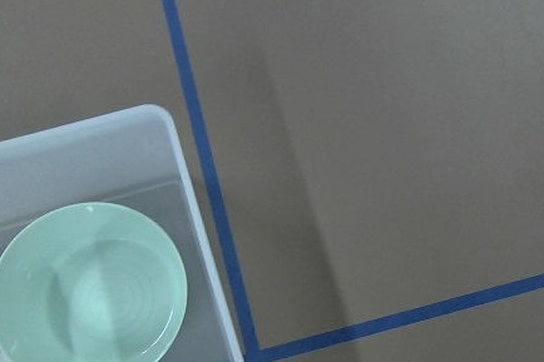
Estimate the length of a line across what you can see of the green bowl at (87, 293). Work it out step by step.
Physical size ≈ 12.0 cm
Edges: (8, 244), (167, 349)
Apparent size = √((167 − 8)² + (349 − 244)²) = 191 px
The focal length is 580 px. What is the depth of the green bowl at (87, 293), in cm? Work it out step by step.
Depth = focal length × physical size ÷ apparent size = 580 × 12.0 ÷ 191 = 36.4 cm
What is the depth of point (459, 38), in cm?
47.4
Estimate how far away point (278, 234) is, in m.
0.425
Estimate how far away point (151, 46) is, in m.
0.448
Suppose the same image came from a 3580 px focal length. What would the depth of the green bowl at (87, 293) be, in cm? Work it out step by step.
Depth = focal length × physical size ÷ apparent size = 3580 × 12.0 ÷ 191 = 224.9 cm
